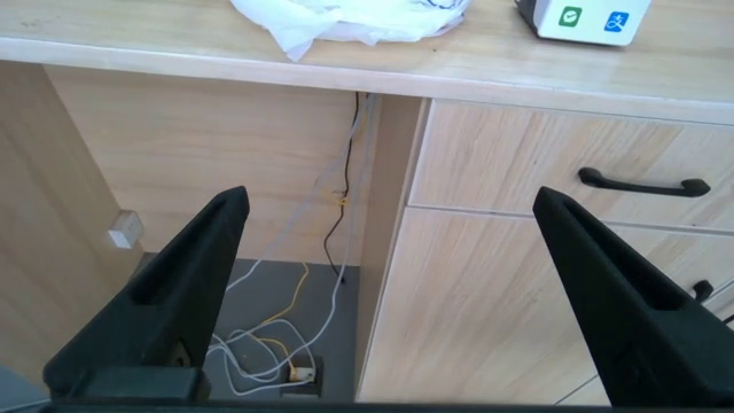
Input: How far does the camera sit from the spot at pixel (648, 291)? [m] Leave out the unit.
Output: 0.091
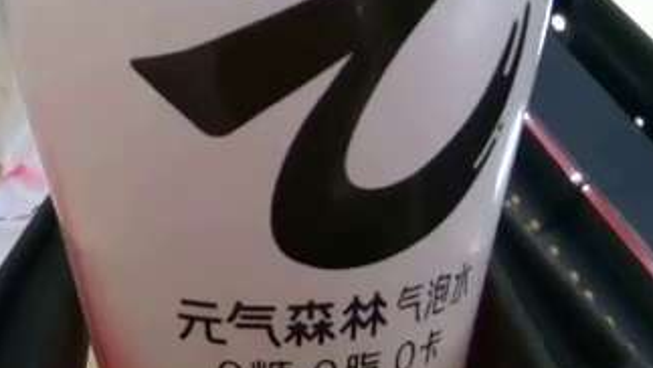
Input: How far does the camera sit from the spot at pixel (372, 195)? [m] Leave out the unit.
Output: 0.069
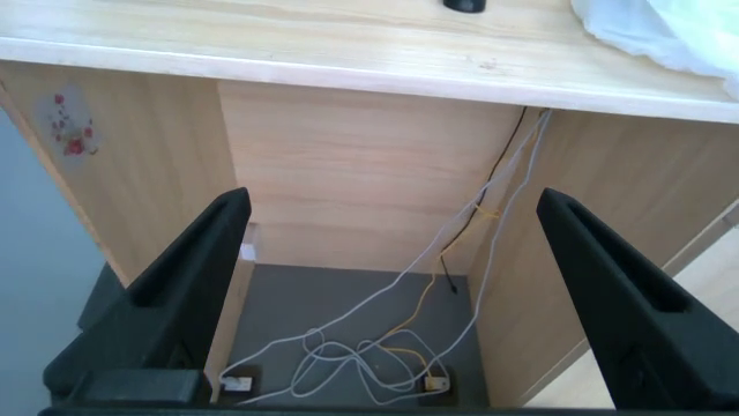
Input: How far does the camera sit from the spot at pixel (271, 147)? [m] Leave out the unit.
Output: 0.978
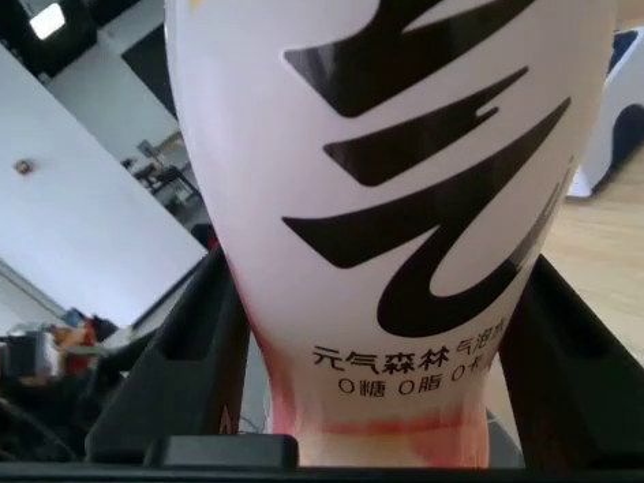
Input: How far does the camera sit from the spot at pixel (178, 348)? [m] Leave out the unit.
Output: 0.086
